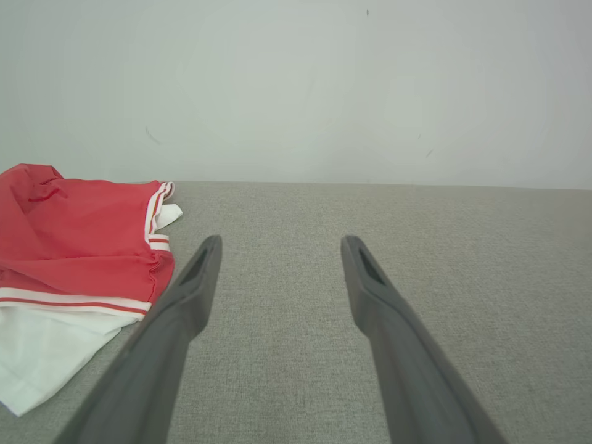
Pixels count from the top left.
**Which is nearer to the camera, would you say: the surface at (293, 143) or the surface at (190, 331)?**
surface at (190, 331)

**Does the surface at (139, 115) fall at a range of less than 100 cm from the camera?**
Yes.

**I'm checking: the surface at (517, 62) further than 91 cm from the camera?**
No.

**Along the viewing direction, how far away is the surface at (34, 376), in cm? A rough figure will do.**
20

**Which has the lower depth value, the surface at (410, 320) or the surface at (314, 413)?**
surface at (410, 320)

